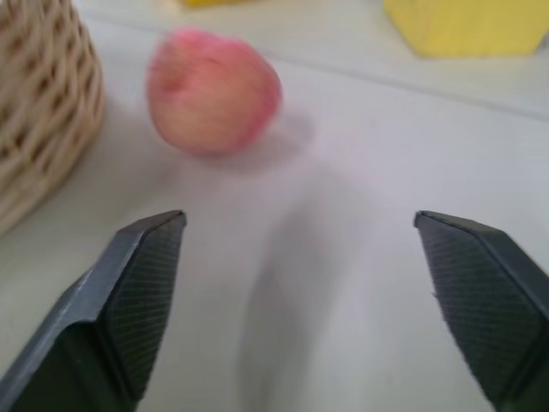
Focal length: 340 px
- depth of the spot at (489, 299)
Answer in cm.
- The depth is 6.9 cm.
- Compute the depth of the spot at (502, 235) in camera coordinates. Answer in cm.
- About 7.4 cm from the camera.
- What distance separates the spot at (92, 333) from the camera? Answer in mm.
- It's 56 mm away.
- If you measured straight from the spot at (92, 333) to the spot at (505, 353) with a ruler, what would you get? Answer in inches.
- I'd say 3.0 in.
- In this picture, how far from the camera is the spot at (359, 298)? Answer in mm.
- 130 mm from the camera.
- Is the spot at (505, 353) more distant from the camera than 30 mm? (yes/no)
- yes
